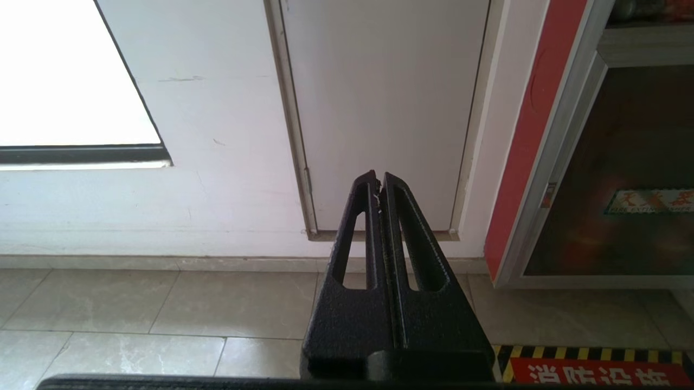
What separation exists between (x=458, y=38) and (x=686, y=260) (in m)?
0.939

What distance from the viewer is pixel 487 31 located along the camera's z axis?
86.7 centimetres

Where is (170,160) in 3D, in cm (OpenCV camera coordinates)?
(-57.0, -12.1, 113.7)

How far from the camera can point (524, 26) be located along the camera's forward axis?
32.38 inches

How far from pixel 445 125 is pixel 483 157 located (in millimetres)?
153

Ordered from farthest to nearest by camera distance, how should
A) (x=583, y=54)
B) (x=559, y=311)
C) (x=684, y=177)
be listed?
(x=559, y=311)
(x=684, y=177)
(x=583, y=54)

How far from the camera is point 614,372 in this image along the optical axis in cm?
107.5

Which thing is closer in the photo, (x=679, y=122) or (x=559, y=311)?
(x=679, y=122)

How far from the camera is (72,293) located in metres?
1.427

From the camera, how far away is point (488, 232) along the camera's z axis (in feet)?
4.006

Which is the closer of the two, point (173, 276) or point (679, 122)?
point (679, 122)

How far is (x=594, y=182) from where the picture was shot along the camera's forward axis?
2.869ft

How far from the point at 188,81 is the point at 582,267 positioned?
1285mm

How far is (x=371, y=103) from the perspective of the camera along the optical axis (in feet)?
3.298

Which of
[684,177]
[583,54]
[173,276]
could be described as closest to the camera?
[583,54]

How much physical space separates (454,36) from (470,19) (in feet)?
0.166

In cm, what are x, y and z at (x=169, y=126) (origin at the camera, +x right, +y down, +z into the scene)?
(-52.9, -21.5, 105.4)

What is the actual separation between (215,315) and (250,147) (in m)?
0.668

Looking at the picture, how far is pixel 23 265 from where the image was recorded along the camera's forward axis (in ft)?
5.015

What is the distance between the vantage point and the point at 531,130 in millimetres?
886

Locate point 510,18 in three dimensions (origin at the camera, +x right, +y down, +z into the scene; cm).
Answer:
(38.3, -42.0, 81.4)

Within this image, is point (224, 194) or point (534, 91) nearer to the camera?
point (534, 91)

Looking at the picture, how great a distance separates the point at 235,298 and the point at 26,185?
2.766ft
